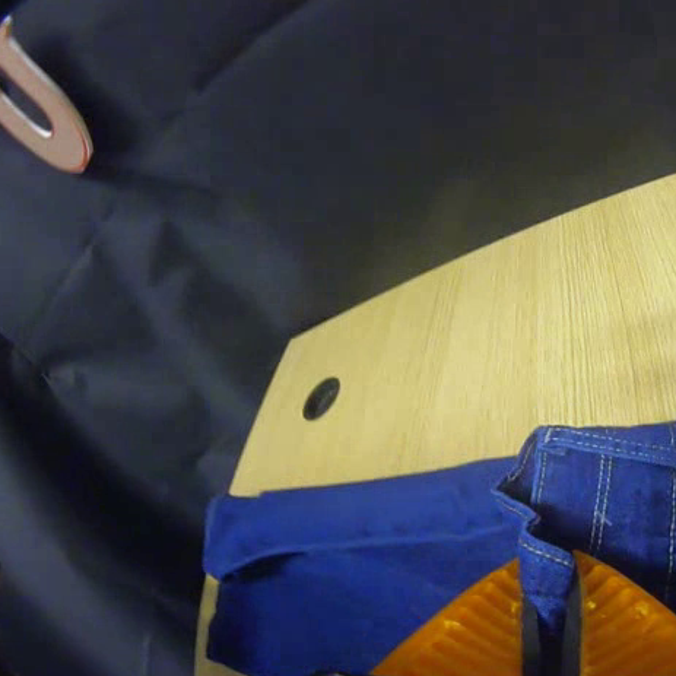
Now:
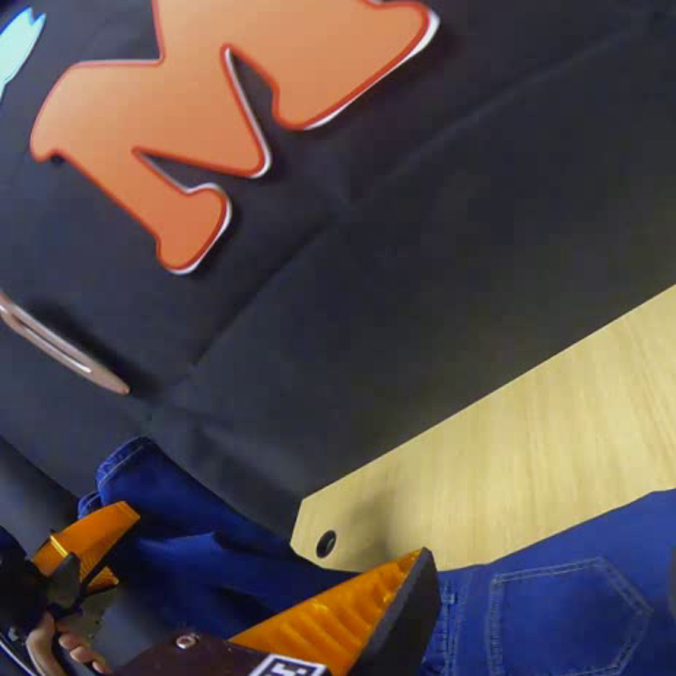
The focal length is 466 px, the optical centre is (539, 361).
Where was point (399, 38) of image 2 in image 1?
out of view
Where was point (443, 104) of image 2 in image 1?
out of view
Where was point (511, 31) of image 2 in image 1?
out of view
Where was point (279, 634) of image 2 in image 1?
on the gripper
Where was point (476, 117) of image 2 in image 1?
out of view
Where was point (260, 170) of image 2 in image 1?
out of view
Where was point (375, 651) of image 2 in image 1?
on the gripper
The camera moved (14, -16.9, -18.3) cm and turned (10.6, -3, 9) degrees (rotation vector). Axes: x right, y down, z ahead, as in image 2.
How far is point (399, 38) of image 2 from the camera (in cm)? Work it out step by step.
In image 1: out of view, so can't triangulate
Depth ≈ 26.2 cm
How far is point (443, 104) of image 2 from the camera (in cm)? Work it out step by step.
In image 1: out of view, so can't triangulate
Depth ≈ 31.5 cm
